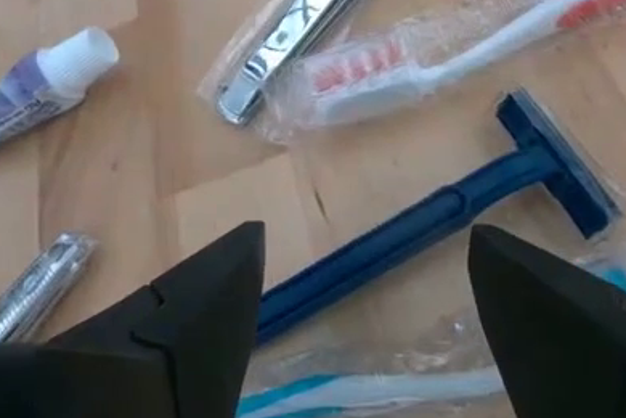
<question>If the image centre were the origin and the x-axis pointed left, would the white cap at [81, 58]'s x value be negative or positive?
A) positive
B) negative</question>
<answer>A</answer>
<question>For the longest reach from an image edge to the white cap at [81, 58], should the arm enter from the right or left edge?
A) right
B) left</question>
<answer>A</answer>
